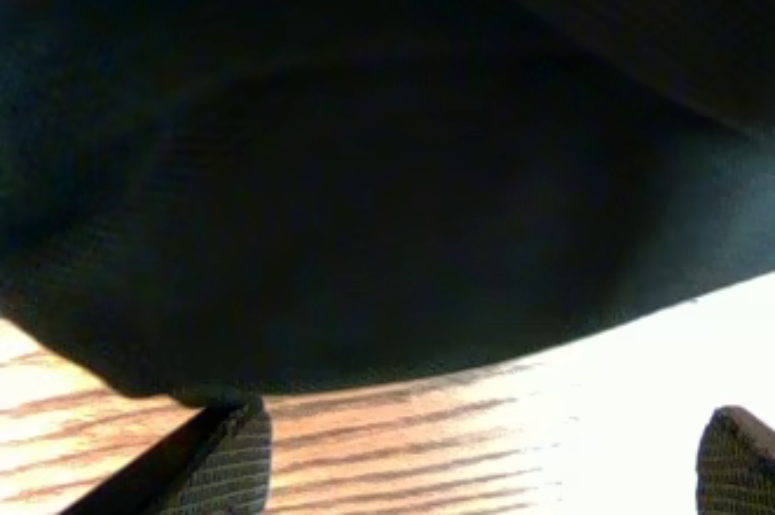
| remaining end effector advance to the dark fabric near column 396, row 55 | 3.0 centimetres |
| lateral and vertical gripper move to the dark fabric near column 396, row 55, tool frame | Left by 1.2 centimetres / up by 4.0 centimetres |
